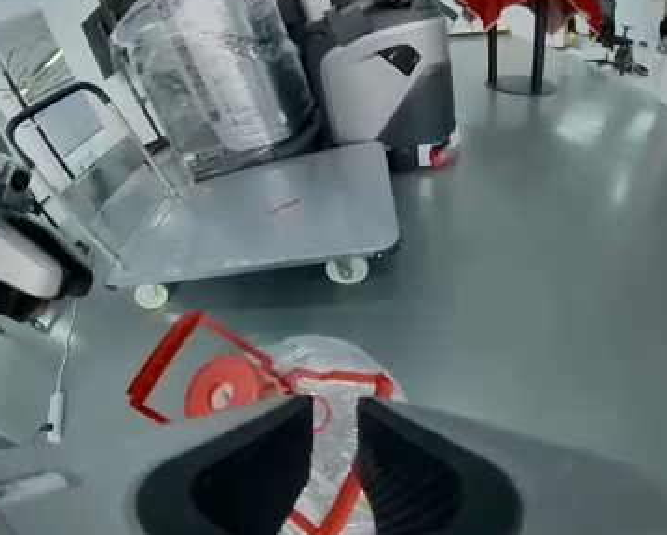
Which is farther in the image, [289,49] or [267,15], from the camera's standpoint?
[289,49]

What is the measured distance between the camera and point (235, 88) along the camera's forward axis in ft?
3.369

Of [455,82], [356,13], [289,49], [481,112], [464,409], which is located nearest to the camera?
[464,409]

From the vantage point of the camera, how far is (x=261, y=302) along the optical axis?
912 mm

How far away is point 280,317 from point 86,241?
185.5 cm

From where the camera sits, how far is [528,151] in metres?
1.135

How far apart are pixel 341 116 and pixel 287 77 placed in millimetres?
340

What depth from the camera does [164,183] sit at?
1216mm

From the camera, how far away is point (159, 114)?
1.128 m

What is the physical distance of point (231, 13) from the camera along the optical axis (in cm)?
84.3

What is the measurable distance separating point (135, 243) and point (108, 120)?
10.267ft

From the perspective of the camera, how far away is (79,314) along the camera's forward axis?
3.783ft

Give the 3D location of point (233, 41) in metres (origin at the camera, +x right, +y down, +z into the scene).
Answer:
(-0.398, -0.890, 0.908)

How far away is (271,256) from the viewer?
0.775 meters

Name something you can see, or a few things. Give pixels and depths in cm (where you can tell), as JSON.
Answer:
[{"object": "grey machine", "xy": [382, 58], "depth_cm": 86.9}, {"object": "red handle", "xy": [174, 338]}, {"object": "whole cart", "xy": [276, 217], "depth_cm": 89.7}, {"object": "clear wrapped load", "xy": [213, 58]}]

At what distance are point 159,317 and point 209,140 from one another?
0.824 meters

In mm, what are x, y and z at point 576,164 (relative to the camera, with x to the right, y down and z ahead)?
(1100, -460, 999)

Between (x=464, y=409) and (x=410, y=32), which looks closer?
(x=464, y=409)
